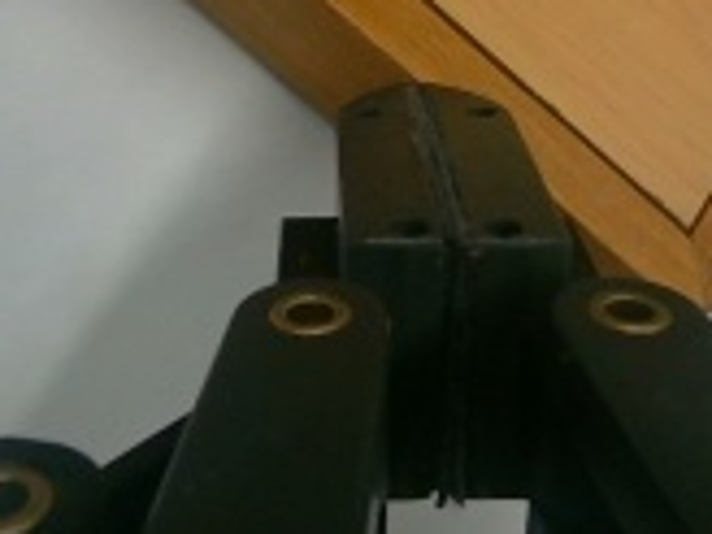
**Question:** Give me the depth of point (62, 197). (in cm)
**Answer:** About 10.6 centimeters.

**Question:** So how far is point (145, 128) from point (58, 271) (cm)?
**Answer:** About 2.0 centimeters.

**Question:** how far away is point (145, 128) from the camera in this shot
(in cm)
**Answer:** About 11.2 centimeters.

